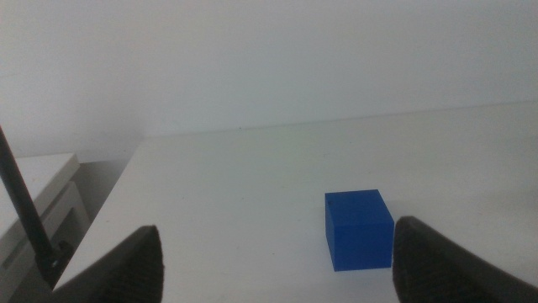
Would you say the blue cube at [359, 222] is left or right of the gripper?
Easy: right.
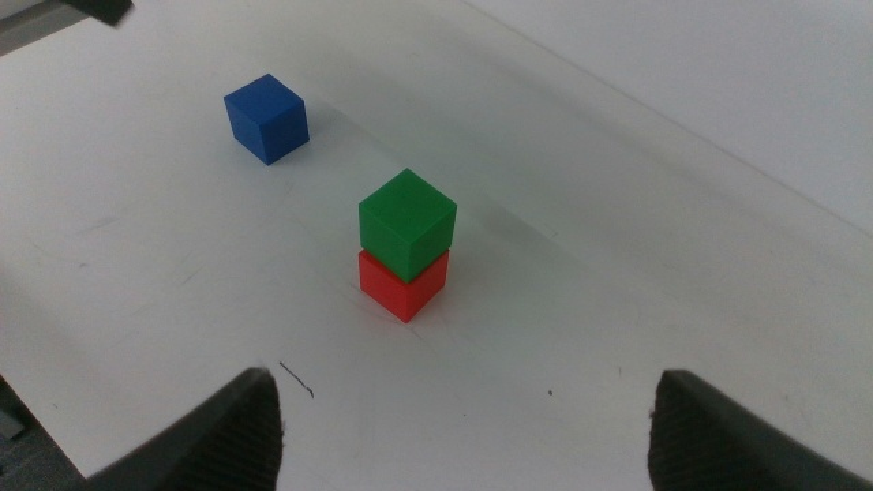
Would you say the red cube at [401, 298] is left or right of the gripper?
Easy: left.
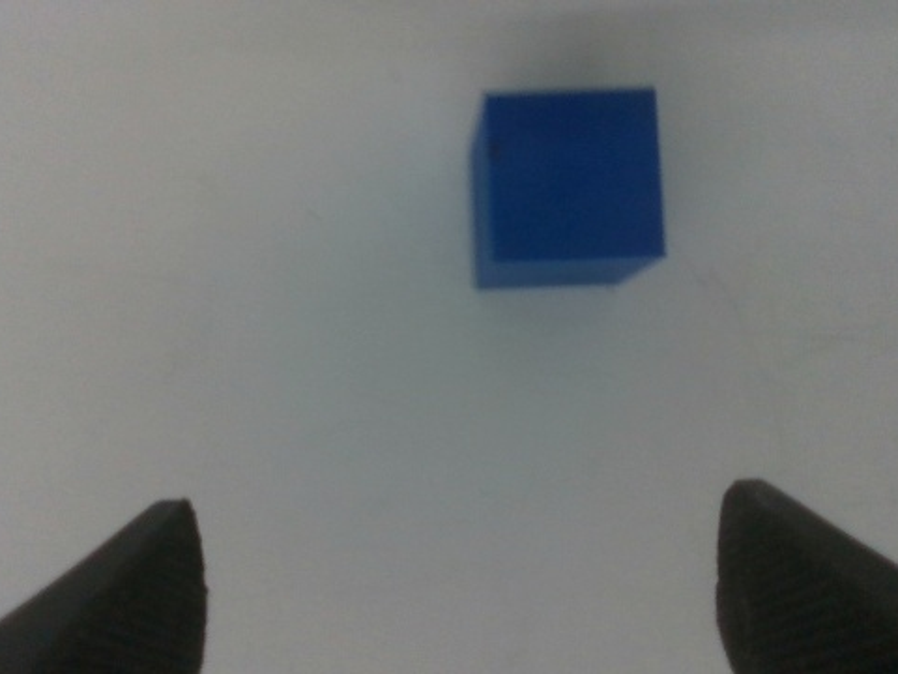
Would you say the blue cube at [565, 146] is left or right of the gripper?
Easy: right.
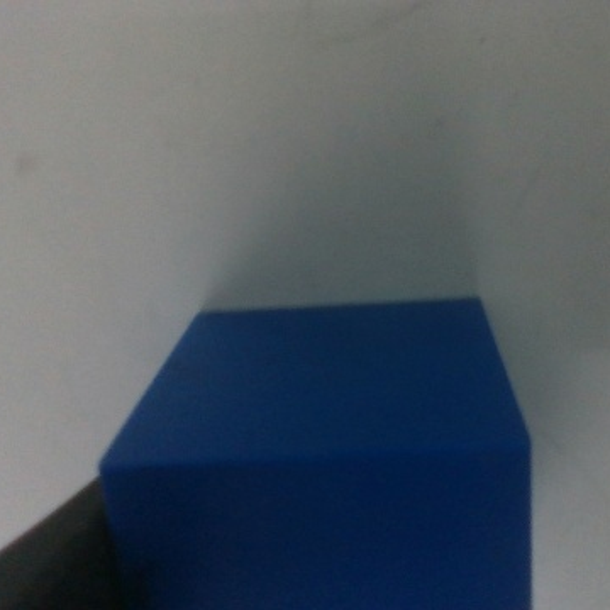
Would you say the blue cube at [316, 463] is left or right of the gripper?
Easy: left.
